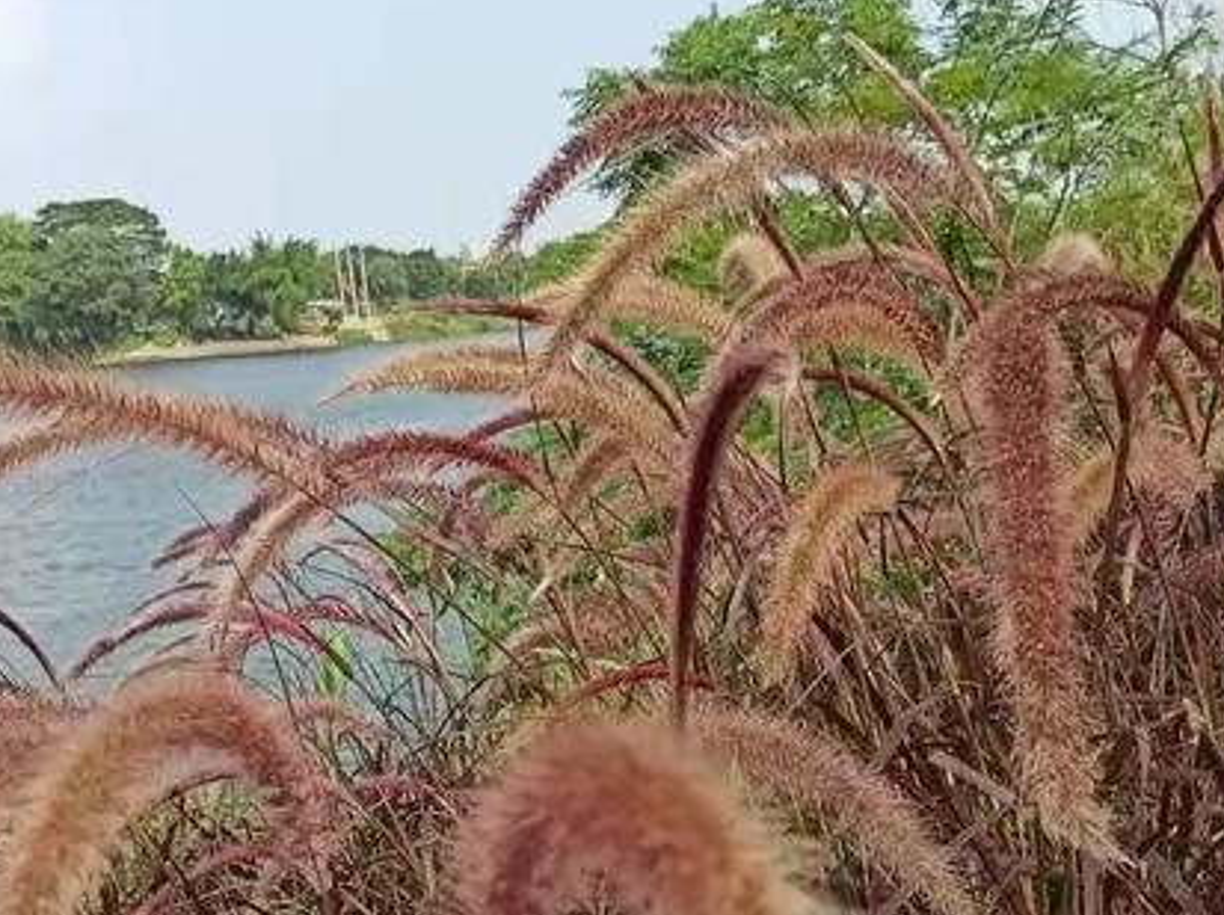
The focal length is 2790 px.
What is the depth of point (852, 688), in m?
1.471
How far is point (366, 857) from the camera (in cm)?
151.1
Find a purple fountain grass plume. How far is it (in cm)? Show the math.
Location: (1032, 561)
Opposite edges: (1003, 300), (1074, 845)
Apparent size = sqrt((1074 - 1003)^2 + (845 - 300)^2) = 550 px
Actual size ≈ 21.0 cm
Distance = focal length * actual size / apparent size = 2790 * 21.0 / 550 = 106.5 cm
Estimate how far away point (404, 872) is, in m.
1.531
